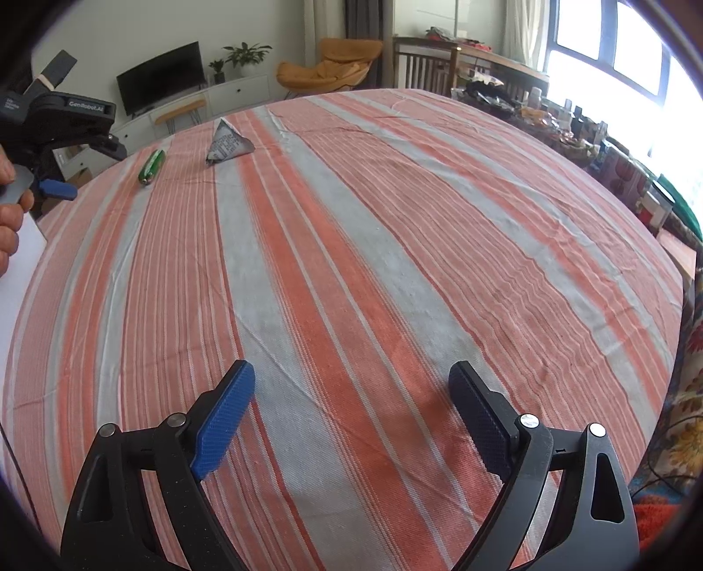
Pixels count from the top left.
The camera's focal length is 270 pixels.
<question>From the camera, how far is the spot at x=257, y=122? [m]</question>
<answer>Around 0.352 metres.</answer>
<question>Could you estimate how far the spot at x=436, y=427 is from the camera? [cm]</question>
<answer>About 10.0 centimetres.</answer>
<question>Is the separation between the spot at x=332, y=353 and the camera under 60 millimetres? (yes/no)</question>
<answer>No.</answer>
